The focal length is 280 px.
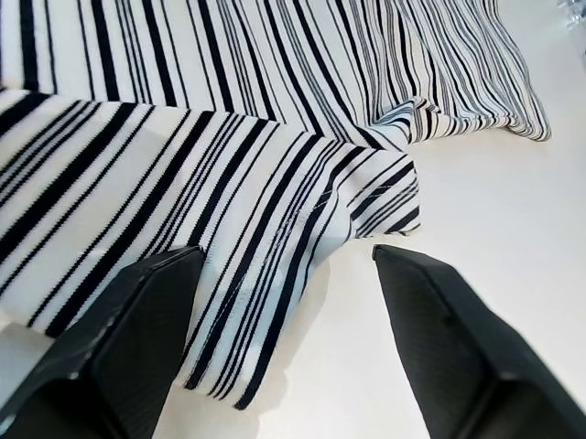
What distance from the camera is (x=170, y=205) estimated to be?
99mm

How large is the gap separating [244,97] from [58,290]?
10.1cm

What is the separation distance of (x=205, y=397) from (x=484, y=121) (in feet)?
0.89

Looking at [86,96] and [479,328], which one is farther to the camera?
[86,96]

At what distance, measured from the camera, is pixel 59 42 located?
0.294 feet

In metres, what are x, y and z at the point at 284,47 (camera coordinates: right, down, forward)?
(-0.004, -0.099, 0.145)

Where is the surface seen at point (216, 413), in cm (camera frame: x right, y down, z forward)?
(-2.5, 6.0, 9.4)

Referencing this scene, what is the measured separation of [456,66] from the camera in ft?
0.76

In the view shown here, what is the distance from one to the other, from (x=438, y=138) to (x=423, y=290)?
0.539 ft

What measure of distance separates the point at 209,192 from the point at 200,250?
0.081ft

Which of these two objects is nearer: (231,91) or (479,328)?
(479,328)

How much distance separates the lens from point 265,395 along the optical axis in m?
0.10

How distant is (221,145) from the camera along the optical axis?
0.366 feet

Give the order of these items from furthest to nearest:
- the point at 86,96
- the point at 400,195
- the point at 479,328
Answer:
the point at 400,195
the point at 86,96
the point at 479,328

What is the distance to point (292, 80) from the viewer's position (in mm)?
142

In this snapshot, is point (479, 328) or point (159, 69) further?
point (159, 69)

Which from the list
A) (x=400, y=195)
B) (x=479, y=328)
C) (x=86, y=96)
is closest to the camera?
(x=479, y=328)

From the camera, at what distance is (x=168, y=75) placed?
0.11 m

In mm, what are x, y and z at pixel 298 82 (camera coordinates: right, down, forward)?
(4, -80, 143)

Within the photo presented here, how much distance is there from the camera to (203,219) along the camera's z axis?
10.4 cm

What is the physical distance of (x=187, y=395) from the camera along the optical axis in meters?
0.09

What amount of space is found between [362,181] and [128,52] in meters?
0.11
